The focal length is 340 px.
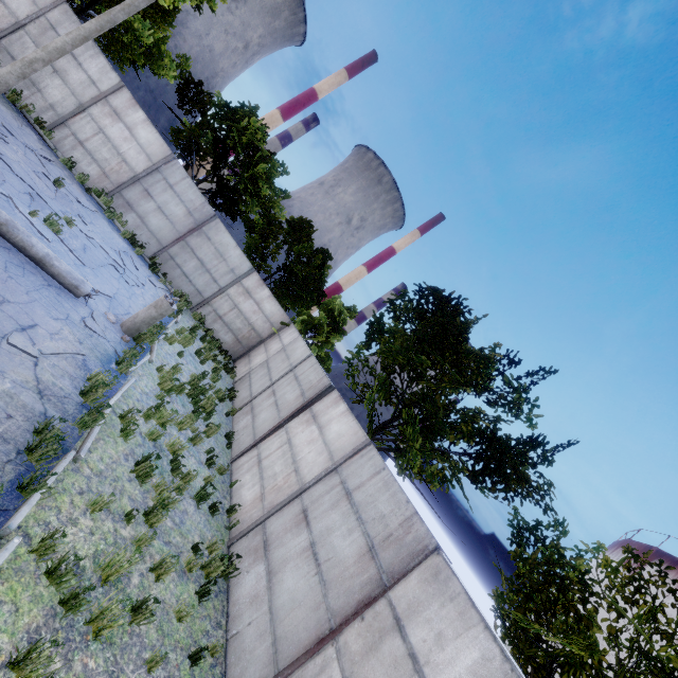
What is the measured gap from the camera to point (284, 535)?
6.64 m

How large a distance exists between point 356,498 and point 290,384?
5.90m

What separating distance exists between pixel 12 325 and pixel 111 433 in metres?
2.41

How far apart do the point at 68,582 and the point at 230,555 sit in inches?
126

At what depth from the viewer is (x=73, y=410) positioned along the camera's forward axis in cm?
570

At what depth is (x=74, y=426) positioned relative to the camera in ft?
18.1

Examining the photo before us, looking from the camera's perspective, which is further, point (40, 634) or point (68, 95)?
point (68, 95)

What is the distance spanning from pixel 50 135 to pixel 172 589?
54.7ft

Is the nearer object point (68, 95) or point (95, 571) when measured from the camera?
point (95, 571)

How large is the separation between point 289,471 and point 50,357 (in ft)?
17.4

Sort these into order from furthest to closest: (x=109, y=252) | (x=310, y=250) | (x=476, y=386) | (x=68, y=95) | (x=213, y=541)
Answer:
(x=310, y=250) → (x=68, y=95) → (x=109, y=252) → (x=476, y=386) → (x=213, y=541)

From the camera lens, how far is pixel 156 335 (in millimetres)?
10328

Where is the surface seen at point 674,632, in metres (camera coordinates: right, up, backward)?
(7.36, -6.45, -7.44)

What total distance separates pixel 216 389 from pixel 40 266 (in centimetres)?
625

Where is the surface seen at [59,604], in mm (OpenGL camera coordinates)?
(-3062, -2911, -3719)

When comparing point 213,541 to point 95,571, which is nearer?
point 95,571

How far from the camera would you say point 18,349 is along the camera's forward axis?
5.36 m

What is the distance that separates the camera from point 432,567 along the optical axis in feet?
14.9

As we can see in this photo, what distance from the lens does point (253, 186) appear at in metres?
21.3

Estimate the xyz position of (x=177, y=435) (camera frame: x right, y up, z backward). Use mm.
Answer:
(-3898, -2339, -8180)

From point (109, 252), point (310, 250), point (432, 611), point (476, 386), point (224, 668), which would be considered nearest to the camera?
point (432, 611)

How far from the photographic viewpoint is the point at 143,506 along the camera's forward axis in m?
5.75

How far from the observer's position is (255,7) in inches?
2717
